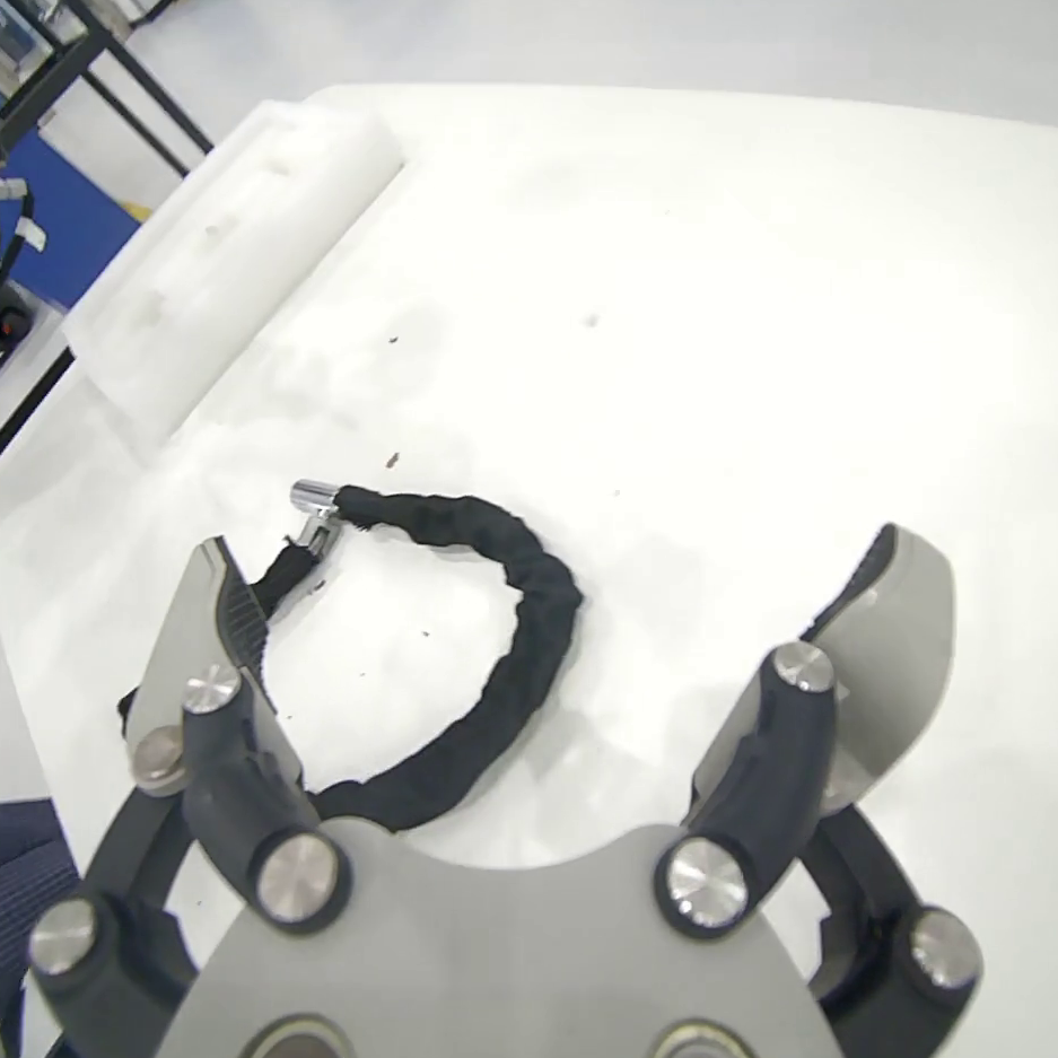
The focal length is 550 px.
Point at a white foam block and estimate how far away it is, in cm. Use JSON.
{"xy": [238, 253], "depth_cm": 40.6}
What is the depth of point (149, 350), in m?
0.410
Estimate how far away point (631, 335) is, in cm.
28.3
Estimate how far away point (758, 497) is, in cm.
22.3
